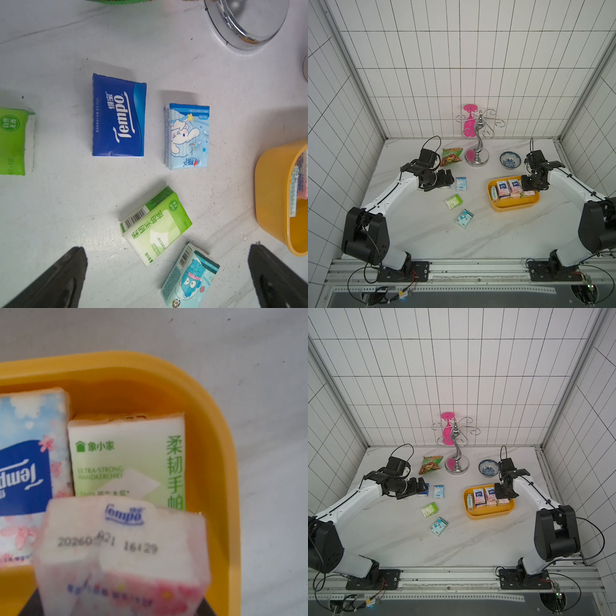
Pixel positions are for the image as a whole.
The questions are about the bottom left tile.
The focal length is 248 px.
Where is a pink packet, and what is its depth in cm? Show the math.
Location: (124, 563)
Opposite edges: (35, 578), (210, 578)
Apparent span = 210 - 35 = 175 px
Physical span ≈ 4.6 cm
Depth = focal length · physical span / apparent span = 248 · 4.6 / 175 = 6.5 cm
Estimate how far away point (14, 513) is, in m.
0.106
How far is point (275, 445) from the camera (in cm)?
16.6
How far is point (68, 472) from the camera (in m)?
0.111
